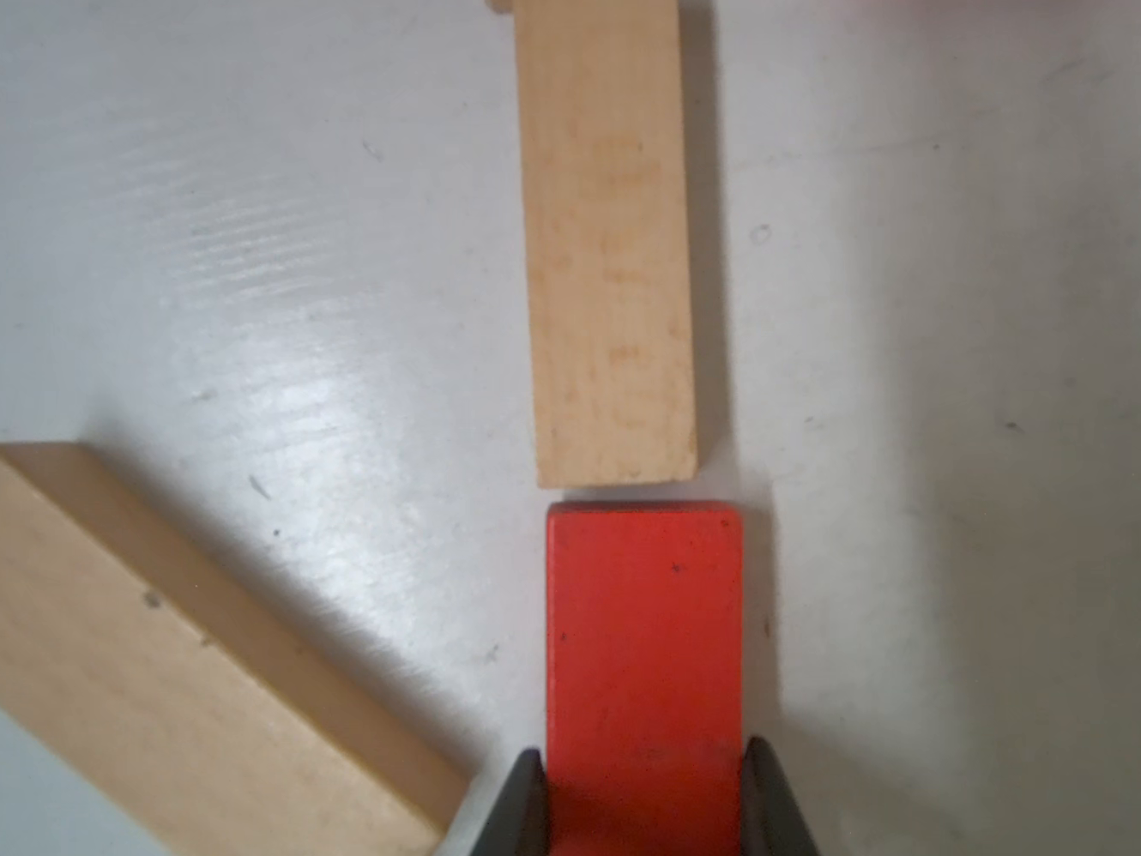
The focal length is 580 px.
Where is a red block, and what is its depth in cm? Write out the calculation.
Location: (641, 564)
Edge pixels: (547, 720), (740, 720)
Apparent size = 740 - 547 = 193 px
True size ≈ 2.9 cm
Distance = focal length × true size / apparent size = 580 × 2.9 / 193 = 8.7 cm
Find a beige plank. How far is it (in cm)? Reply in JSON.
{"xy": [57, 593], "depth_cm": 8.5}
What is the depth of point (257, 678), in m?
0.086
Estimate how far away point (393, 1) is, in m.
0.095
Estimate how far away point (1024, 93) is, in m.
0.100
